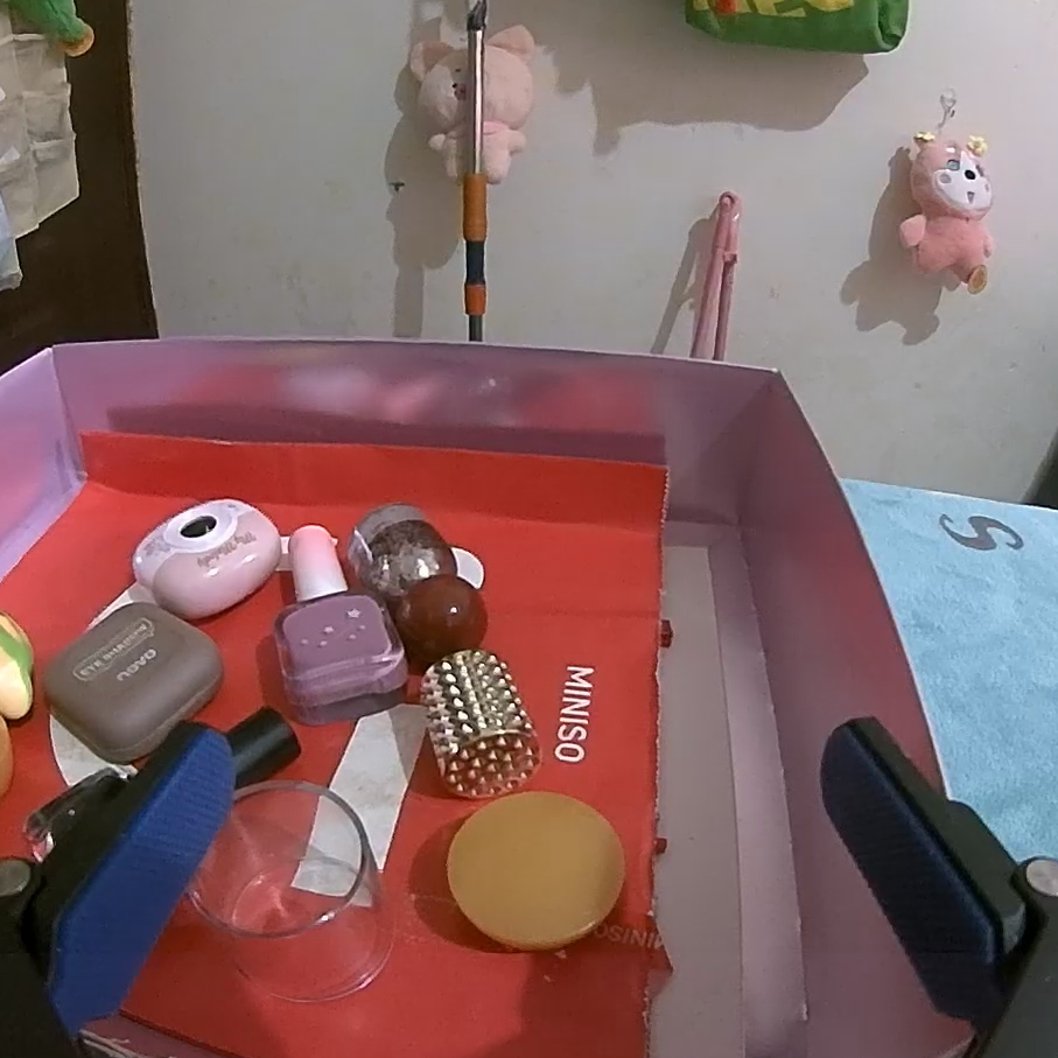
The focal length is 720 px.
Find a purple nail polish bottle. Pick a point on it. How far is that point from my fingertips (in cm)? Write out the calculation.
Where the fingertips would meet: pixel (529, 718), depth ≈ 12.9 cm
Purple nail polish bottle: pixel (337, 646), depth ≈ 19.4 cm
Ahead = object depth - fingertip depth = 19.4 - 12.9 = 6.5 cm
Right of the fingertips ≈ -5.3 cm
Down from the fingertips ≈ -0.1 cm
Total distance = sqrt(ahead^2 + right^2 + down^2) = sqrt(6.5^2 + (-5.3)^2 + (-0.1)^2) = 8.4 cm
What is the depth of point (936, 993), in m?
0.062
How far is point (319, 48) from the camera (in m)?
0.951
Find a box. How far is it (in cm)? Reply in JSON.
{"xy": [791, 1009], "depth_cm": 12.3}
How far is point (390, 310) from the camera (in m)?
1.207
